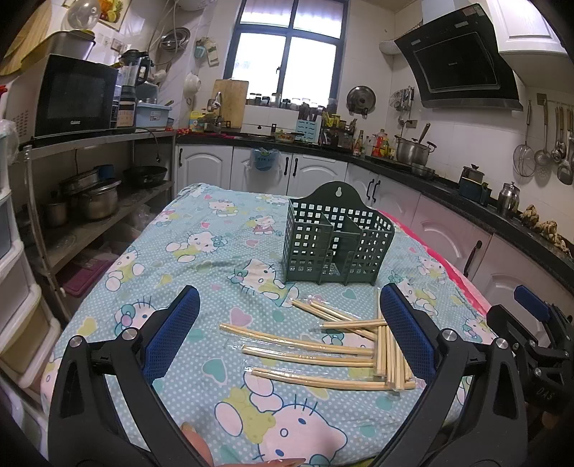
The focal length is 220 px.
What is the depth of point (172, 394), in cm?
14.7
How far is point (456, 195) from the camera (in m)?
0.588
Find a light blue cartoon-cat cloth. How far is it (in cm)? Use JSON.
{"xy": [218, 240], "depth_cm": 44.5}
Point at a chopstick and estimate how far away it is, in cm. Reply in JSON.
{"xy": [262, 336], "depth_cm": 24.3}
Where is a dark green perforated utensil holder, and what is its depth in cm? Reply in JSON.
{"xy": [357, 231], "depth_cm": 34.2}
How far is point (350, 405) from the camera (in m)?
0.164
